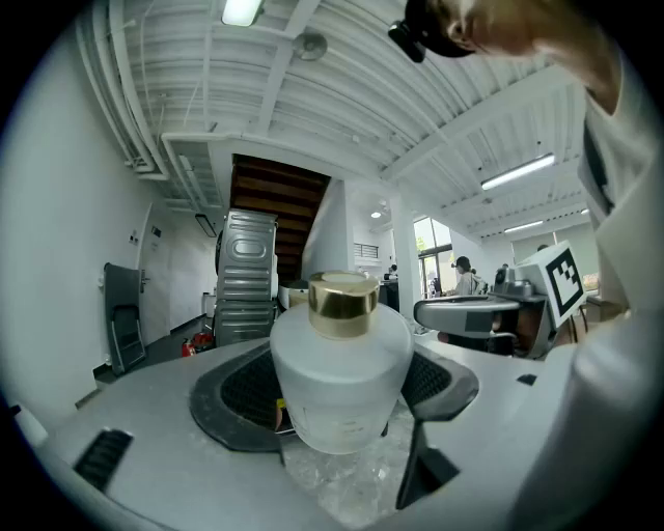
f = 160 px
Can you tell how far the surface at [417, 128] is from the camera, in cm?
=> ~126.1 cm
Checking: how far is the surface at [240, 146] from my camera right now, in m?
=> ~1.224 m
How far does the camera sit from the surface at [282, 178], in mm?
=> ~1857 mm
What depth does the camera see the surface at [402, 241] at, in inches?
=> ~80.0 in
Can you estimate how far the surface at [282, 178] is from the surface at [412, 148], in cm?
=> ~167.8 cm
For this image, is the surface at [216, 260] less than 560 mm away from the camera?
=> No
